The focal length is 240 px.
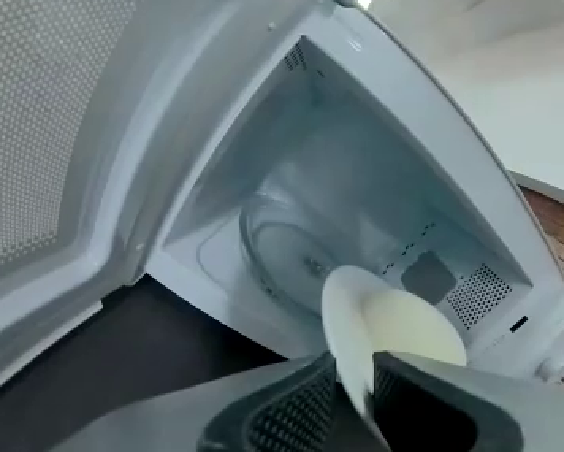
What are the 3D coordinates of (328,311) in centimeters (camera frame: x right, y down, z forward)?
(2.2, 4.4, 11.6)

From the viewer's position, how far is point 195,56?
0.287 ft

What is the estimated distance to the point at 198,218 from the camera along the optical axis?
0.768ft

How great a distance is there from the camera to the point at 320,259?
1.125 feet

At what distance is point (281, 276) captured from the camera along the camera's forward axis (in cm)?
25.7

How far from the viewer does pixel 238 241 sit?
10.19 inches

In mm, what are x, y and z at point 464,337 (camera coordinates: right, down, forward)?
(180, 116, 181)

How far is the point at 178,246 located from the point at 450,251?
328mm

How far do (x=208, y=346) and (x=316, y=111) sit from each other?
345 millimetres

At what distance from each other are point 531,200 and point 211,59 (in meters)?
1.252

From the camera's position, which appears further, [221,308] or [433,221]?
[433,221]

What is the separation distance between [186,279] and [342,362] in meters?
0.139

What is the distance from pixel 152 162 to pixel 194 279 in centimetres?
10.4

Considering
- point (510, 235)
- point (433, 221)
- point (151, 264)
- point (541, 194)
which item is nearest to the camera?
point (510, 235)

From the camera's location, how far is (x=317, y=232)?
404 mm

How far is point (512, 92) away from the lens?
0.969 m

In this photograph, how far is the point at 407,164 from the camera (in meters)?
0.334

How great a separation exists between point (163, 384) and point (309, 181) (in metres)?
0.349

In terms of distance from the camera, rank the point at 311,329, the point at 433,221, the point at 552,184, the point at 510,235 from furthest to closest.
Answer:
the point at 552,184
the point at 433,221
the point at 311,329
the point at 510,235

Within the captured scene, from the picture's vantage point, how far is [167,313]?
192 mm

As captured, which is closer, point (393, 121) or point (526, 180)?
point (393, 121)

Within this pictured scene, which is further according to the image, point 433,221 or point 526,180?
point 526,180

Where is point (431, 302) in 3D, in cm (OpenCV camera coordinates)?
(18.6, 9.9, 25.4)
